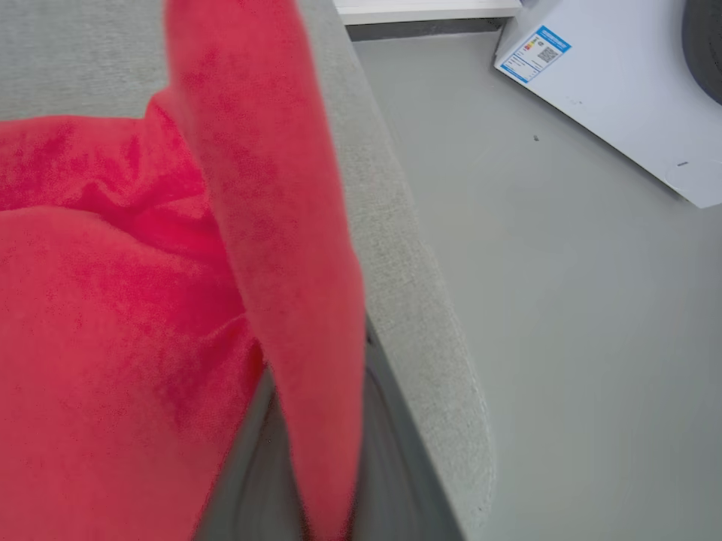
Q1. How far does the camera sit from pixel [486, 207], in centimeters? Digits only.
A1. 65.5

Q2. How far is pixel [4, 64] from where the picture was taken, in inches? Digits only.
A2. 6.0

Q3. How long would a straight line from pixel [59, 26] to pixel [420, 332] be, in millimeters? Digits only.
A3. 250

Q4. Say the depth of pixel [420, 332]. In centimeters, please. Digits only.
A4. 21.5

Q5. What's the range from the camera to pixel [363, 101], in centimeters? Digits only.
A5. 24.0

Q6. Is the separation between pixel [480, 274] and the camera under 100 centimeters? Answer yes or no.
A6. yes

